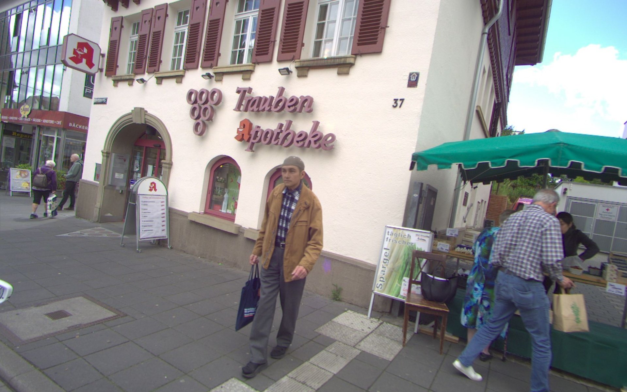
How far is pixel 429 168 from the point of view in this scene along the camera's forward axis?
3.39 metres

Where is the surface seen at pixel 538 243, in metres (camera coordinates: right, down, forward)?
(1.85, 0.31, 2.67)

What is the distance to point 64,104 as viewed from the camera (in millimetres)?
16041

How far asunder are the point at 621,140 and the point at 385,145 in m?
2.49

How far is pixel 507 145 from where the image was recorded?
3.30 m

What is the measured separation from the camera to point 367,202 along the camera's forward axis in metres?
4.63

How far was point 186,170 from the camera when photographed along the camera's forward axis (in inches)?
270

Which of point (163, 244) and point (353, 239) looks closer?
point (353, 239)

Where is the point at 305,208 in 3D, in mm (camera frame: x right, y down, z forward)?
(-77, 30, 2712)

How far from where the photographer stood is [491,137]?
4289mm

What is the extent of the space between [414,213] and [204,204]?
4.30 meters

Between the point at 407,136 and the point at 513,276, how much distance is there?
7.35 feet

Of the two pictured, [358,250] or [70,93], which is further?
[70,93]

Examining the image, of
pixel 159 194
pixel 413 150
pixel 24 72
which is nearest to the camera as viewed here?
pixel 413 150

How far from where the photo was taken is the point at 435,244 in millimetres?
4188

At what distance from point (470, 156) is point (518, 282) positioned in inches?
46.6

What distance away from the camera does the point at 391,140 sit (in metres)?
4.49

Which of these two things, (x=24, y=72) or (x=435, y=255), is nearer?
(x=435, y=255)

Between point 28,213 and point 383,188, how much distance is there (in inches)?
401

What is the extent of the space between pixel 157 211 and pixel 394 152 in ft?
16.4

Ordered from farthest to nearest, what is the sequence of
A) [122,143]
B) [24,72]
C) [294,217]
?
[24,72]
[122,143]
[294,217]

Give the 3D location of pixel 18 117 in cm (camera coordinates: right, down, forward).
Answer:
(-1563, -442, 1697)

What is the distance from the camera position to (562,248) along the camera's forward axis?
8.37 ft
